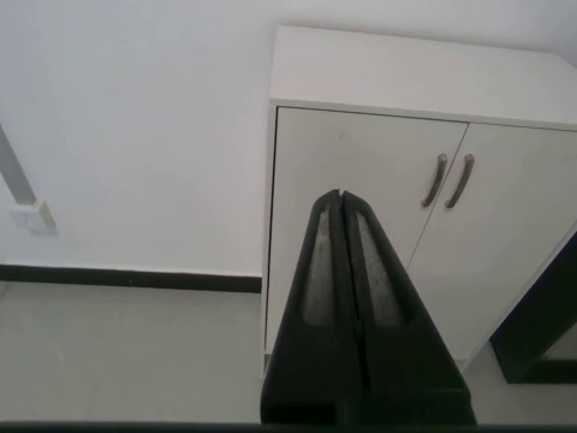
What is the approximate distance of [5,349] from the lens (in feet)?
3.233

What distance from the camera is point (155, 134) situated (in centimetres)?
79.9

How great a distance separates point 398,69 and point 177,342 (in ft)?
2.750

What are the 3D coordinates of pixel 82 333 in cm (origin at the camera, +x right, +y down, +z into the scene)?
(-52.7, 30.0, 102.2)

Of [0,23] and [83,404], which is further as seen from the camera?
[83,404]

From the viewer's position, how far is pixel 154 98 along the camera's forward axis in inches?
29.47

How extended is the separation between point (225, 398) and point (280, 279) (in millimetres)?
445

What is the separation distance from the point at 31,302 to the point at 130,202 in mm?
436

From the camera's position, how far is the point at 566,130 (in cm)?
48.1

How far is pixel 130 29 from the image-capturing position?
669mm

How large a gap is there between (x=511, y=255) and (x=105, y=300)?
0.993m

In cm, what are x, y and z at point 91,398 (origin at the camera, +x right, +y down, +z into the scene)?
(-45.4, 42.2, 91.9)

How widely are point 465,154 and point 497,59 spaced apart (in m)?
0.233

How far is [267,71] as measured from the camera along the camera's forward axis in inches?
27.66

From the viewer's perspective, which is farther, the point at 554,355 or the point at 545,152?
the point at 554,355

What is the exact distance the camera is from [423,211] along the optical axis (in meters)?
0.574

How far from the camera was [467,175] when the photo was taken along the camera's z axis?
522 mm

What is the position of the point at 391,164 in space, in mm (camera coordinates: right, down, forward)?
(136, -69, 513)

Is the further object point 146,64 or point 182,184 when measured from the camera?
point 182,184

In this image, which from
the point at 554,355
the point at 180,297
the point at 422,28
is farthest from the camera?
the point at 180,297

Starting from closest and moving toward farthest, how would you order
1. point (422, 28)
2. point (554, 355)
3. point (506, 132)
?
1. point (506, 132)
2. point (422, 28)
3. point (554, 355)

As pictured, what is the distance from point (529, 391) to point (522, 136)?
82.7cm

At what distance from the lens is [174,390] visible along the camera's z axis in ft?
3.092
